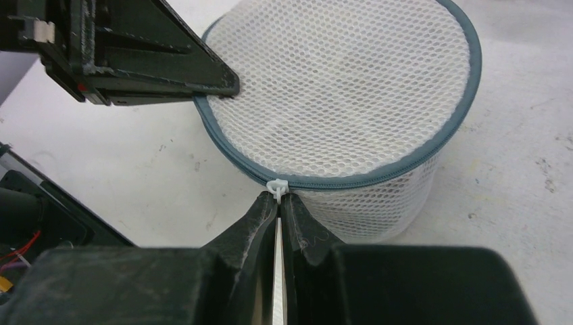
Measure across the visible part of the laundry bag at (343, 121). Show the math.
True span ≈ 13.6 cm
Endpoints: (203, 121), (461, 121)
Apparent span = 461 - 203 = 258 px
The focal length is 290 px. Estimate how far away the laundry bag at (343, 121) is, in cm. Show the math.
Distance from the camera = focal length * true span / apparent span = 290 * 13.6 / 258 = 15.3 cm
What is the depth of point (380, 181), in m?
0.134
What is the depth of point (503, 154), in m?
0.252
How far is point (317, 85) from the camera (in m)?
0.171
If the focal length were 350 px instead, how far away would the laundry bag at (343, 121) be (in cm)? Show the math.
Distance from the camera = focal length * true span / apparent span = 350 * 13.6 / 258 = 18.4 cm
